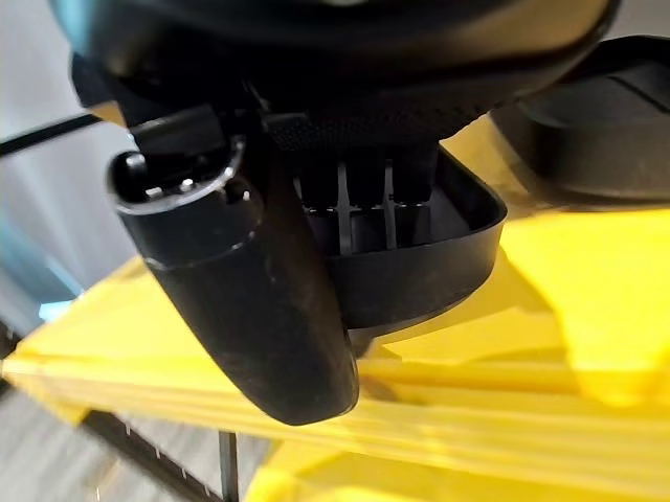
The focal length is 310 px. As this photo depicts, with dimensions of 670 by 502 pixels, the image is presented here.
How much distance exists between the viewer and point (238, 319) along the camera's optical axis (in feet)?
0.20

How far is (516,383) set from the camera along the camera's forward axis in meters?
0.10

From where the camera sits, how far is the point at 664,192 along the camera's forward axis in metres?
0.13

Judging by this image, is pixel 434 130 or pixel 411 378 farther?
pixel 411 378

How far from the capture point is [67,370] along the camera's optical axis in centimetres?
22.2

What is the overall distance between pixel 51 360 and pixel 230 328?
0.900 feet

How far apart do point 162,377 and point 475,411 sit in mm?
154

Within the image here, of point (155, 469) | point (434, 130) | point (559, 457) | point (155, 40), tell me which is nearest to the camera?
point (155, 40)

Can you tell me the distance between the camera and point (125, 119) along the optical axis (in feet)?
0.17

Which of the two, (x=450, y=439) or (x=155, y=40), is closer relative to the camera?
(x=155, y=40)

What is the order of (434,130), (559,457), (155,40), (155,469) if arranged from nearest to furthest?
(155,40) → (434,130) → (559,457) → (155,469)

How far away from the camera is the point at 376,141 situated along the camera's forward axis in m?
0.07

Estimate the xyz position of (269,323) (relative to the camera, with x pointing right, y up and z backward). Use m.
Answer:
(-0.013, -0.013, -0.063)

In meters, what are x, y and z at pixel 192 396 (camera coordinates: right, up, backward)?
(-0.071, -0.068, -0.159)

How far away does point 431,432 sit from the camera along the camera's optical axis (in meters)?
0.11

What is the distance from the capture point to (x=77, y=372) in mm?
215

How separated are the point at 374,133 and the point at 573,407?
92 millimetres

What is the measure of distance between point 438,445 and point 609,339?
0.06 meters

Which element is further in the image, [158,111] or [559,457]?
[559,457]

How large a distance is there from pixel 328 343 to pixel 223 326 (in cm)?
2.3

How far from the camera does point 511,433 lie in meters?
0.10

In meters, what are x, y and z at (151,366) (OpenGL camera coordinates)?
(-0.104, -0.060, -0.180)
